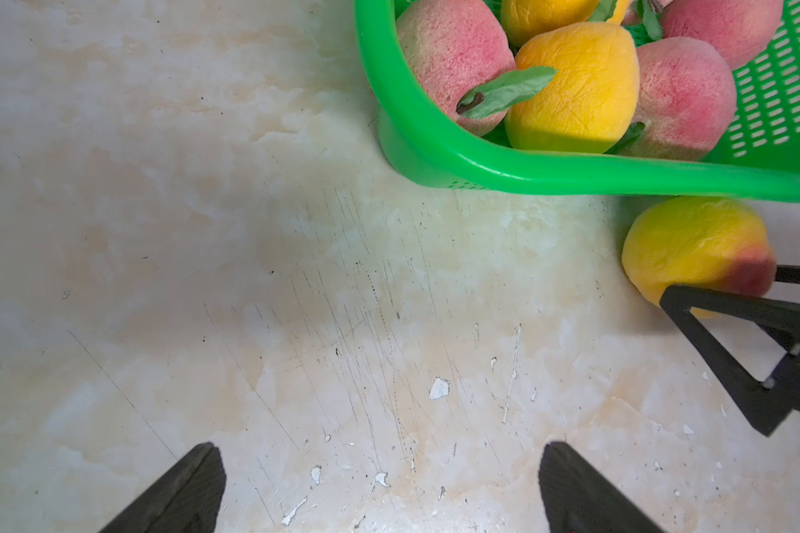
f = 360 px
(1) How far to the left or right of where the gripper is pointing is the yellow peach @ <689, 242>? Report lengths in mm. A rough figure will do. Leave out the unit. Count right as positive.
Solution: 193
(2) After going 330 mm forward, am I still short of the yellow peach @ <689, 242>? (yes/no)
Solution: No
